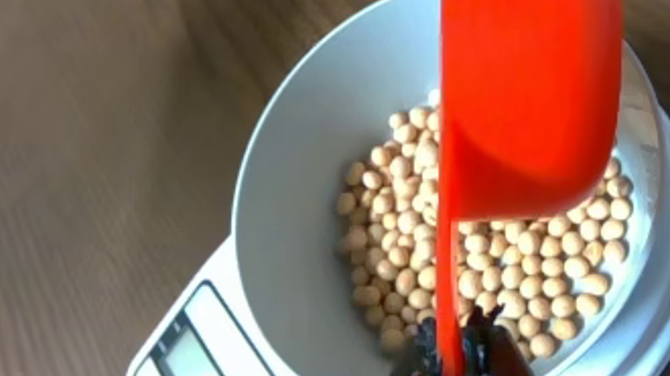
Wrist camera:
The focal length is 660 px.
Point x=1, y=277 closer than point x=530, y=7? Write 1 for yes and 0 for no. 0
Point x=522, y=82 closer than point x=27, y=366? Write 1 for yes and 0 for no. 1
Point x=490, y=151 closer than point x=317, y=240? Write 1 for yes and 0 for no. 1
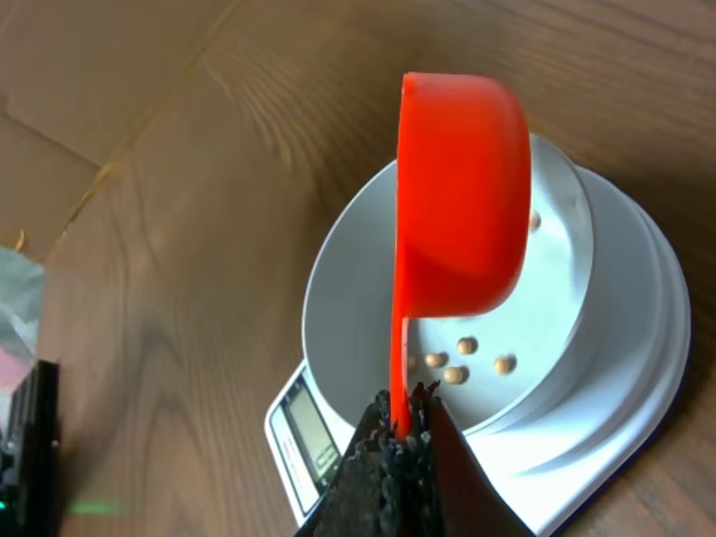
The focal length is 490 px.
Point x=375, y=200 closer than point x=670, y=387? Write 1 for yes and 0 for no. 0
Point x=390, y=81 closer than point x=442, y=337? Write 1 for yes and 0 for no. 0
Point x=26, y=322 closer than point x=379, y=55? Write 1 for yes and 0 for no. 0
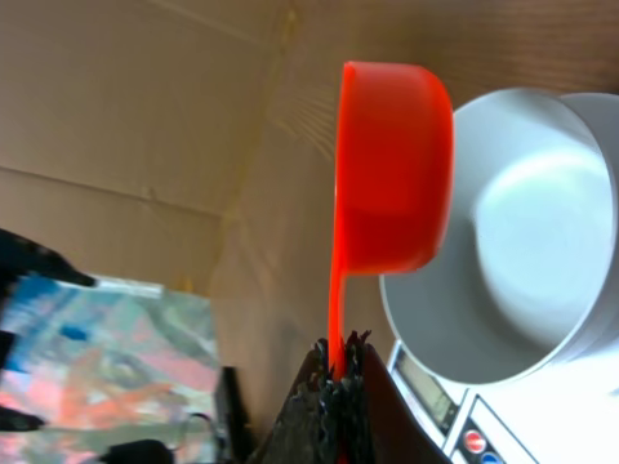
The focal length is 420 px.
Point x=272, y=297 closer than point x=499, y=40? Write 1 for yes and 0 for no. 0
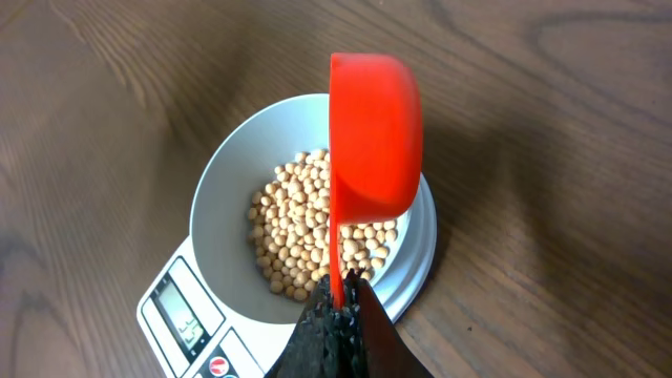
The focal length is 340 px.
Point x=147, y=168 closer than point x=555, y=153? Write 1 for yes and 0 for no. 0
